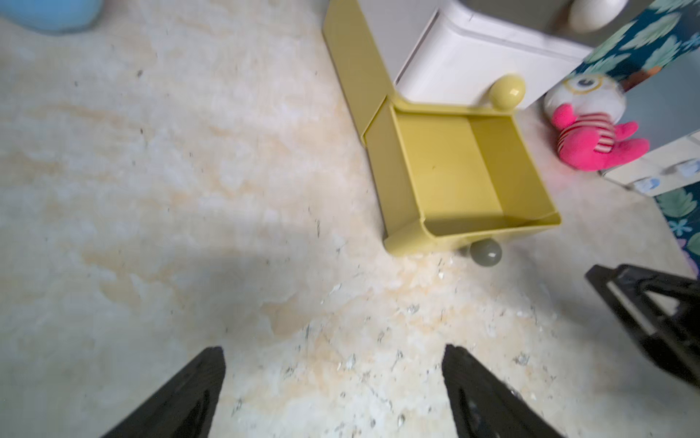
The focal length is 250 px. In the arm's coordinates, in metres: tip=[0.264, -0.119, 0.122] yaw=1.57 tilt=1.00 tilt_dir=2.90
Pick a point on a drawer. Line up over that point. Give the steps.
Drawer: at (446, 167)
Where the gripper would land: (288, 359)
Offset right in the picture ~ 0.189 m
Offset up in the picture ~ 0.212 m
Picture right, in the arm's axes = (cos(yaw), sin(yaw)) = (cos(1.57), sin(1.57)) = (0.001, 1.000)
Picture up, in the arm's axes = (-sin(yaw), cos(yaw)) = (-1.000, 0.001)
Move = offset right * picture right + offset up * picture up = 0.189 * (0.001, 1.000) + 0.212 * (-1.000, 0.001) = (-0.212, 0.189) m
New position = tip + move = (0.264, -0.119) + (-0.212, 0.189) = (0.052, 0.070) m
Length of the move = sqrt((-0.212)**2 + 0.189**2) = 0.284 m
Lined up to begin with (within 0.02 m)? 0.284 >= 0.02, so no
